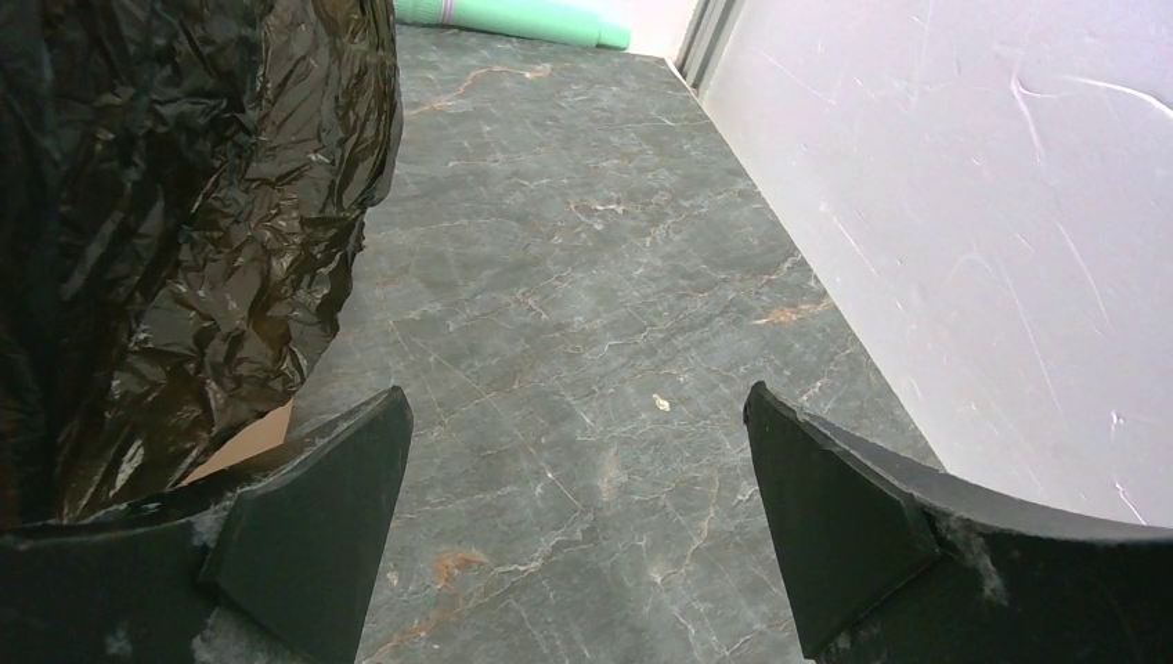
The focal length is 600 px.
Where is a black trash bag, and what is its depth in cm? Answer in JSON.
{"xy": [226, 107], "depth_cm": 10.8}
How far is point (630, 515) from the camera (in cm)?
25.2
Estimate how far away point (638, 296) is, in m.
0.34
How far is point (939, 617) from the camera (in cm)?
7.0
